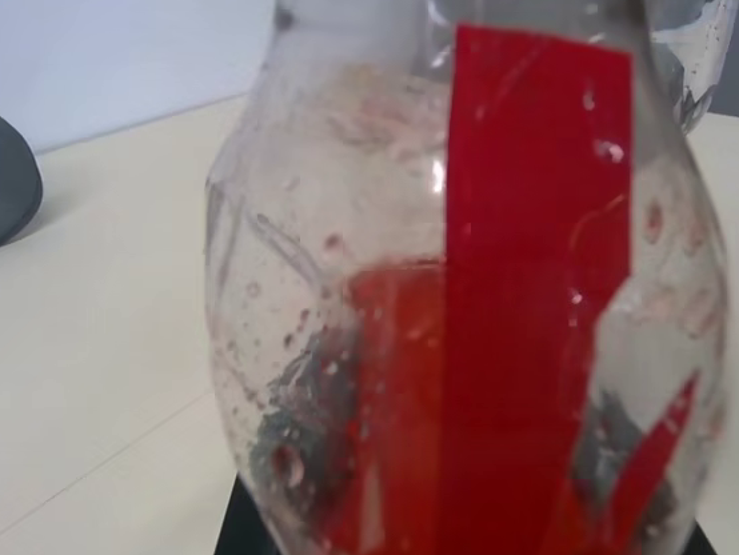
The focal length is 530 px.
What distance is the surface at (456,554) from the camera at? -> around 60 millimetres
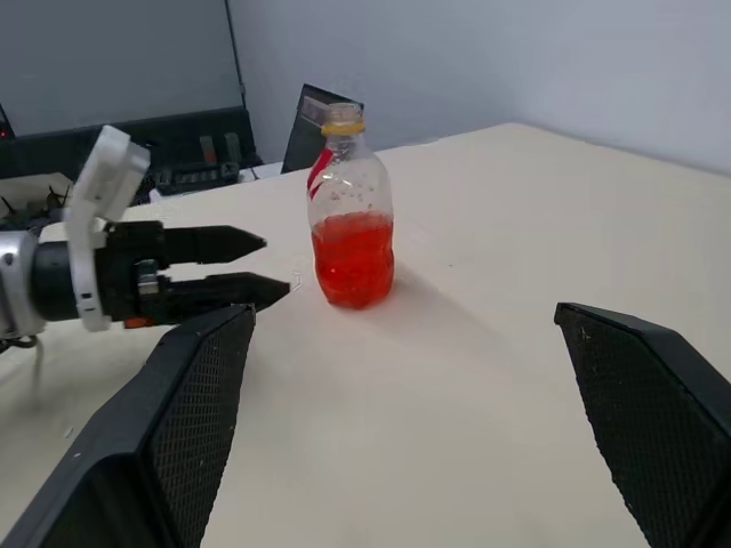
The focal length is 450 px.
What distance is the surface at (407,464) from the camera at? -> around 256 millimetres
